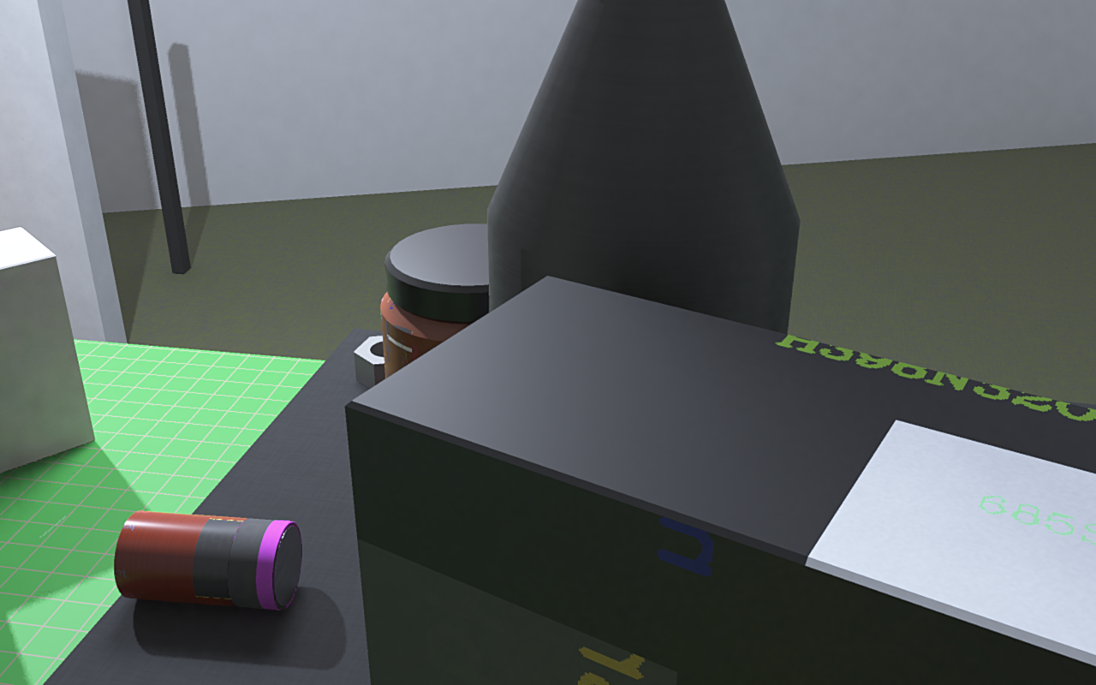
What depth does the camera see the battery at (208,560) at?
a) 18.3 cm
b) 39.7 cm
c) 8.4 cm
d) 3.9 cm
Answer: b)
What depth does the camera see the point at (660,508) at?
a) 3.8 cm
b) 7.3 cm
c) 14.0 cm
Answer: c)
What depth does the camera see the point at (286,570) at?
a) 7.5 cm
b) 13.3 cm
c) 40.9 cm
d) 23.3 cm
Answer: c)
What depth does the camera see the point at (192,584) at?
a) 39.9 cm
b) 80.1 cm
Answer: a)
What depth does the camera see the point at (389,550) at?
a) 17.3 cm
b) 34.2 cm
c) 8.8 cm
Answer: a)
